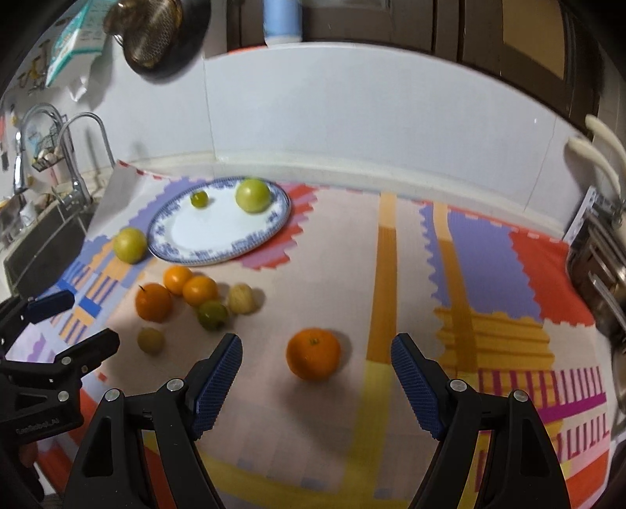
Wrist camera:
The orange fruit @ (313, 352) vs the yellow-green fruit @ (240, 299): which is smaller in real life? The yellow-green fruit
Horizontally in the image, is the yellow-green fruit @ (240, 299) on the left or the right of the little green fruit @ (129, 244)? Right
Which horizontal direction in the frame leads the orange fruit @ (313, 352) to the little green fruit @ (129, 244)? Left
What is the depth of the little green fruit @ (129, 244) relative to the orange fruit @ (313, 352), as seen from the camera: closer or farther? Farther
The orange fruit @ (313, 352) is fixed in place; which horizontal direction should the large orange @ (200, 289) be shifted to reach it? Right
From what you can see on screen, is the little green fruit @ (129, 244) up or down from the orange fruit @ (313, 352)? Up
